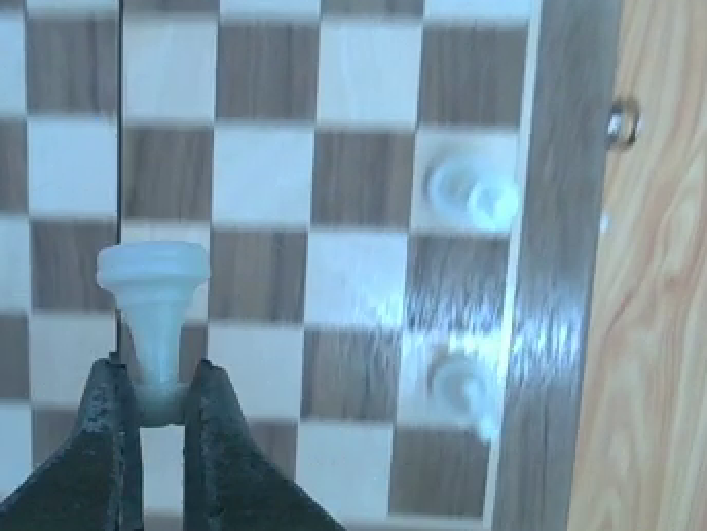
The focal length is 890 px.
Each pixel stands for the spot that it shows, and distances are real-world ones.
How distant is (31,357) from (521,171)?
161 millimetres

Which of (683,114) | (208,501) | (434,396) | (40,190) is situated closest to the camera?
(208,501)

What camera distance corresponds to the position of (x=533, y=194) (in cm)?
27.9

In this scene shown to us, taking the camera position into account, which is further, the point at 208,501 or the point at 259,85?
the point at 259,85

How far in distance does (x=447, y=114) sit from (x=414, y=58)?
0.062 ft

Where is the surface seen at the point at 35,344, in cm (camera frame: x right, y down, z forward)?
(-10.1, 2.5, 27.1)

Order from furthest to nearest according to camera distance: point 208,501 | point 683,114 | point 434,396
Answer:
1. point 683,114
2. point 434,396
3. point 208,501

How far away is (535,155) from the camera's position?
0.277 metres

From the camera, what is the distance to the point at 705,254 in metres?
0.313

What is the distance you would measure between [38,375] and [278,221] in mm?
92

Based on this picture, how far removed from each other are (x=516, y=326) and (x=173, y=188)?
0.370ft

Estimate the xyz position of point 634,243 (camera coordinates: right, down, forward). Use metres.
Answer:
(0.088, -0.007, 0.311)

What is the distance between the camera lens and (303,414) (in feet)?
0.932

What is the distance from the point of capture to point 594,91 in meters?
0.276

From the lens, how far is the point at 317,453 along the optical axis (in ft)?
0.940

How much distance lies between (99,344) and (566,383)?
14.5cm

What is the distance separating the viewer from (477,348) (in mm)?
286

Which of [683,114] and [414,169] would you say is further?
[683,114]

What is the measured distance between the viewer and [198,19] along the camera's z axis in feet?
0.851

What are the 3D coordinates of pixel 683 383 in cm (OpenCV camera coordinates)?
(10.7, 3.9, 32.1)

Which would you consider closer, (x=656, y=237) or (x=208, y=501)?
(x=208, y=501)

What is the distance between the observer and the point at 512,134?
0.903 feet

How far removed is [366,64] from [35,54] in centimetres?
9.9
